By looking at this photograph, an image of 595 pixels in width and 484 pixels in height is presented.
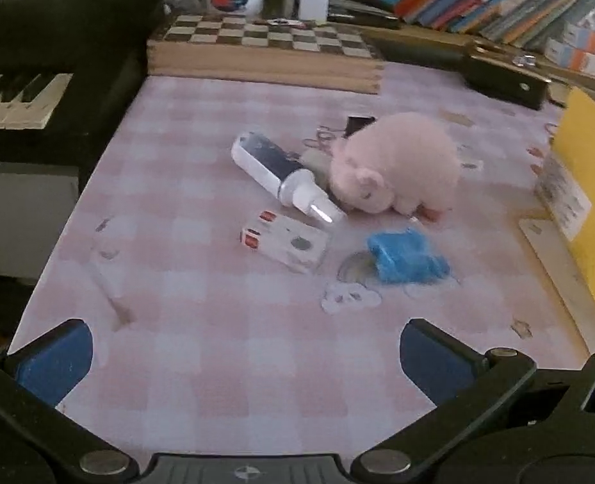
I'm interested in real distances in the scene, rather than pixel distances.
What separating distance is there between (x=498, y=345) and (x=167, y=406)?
0.21 m

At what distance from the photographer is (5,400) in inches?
2.73

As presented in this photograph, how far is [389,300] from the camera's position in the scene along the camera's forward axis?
1.041 ft

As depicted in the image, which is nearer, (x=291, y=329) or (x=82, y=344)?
(x=82, y=344)

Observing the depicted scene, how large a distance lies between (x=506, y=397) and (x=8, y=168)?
40.02 inches

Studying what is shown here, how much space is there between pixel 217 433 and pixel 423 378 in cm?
14.0

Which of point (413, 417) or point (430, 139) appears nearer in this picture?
point (413, 417)

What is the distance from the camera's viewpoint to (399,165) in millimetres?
353

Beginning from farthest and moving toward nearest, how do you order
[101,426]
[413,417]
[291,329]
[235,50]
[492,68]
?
[492,68], [235,50], [291,329], [413,417], [101,426]

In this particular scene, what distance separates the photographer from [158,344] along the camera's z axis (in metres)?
0.27

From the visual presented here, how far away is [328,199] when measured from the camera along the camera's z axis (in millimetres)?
359

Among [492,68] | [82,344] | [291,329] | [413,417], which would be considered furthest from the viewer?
[492,68]

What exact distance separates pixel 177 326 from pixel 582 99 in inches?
15.42

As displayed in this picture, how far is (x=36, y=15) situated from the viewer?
55.5 centimetres

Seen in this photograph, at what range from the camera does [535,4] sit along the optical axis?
0.72 m

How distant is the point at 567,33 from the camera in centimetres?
73.7

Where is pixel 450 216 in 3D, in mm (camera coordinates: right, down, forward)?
(133, -20, 401)

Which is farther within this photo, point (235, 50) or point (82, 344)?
point (235, 50)

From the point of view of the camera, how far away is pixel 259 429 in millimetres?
236

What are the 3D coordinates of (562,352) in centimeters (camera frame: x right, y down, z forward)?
(18.9, 8.0, 29.7)

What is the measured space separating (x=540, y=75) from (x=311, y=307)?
21.80 inches

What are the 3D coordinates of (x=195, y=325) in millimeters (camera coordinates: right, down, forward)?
(-61, 51, 281)

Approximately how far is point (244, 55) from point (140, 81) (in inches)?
5.13
